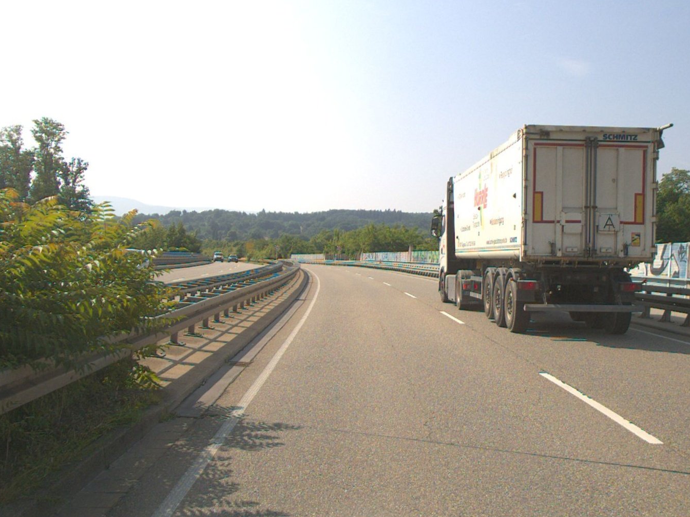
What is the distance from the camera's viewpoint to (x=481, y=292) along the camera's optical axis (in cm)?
2220

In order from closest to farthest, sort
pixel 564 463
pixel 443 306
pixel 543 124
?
pixel 564 463 < pixel 543 124 < pixel 443 306

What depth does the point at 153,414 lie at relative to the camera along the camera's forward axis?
7215 millimetres

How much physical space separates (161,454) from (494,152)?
13.4 m

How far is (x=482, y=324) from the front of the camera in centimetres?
1820

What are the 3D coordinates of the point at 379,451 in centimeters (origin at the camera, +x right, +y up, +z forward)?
(27, -145, 653)

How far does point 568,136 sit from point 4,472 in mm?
11393

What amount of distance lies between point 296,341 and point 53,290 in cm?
869

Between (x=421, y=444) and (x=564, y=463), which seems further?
(x=421, y=444)

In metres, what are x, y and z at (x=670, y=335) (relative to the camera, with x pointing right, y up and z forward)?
(6.49, -1.46, 16.26)

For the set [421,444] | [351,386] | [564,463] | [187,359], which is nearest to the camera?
[564,463]

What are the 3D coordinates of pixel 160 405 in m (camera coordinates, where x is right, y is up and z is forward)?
(-1.72, -1.31, 7.82)

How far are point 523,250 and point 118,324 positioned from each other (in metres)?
10.1

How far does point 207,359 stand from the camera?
36.6ft

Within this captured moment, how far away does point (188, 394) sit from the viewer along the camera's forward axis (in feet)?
28.7

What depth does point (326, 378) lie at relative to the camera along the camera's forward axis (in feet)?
33.5

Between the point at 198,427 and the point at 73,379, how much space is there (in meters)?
1.22

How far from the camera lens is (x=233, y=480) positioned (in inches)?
225

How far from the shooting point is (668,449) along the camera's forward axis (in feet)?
21.5

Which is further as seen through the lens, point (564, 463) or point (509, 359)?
point (509, 359)

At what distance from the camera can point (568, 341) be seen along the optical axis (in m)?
14.9

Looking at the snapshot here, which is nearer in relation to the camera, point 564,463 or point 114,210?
point 564,463

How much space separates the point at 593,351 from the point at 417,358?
124 inches
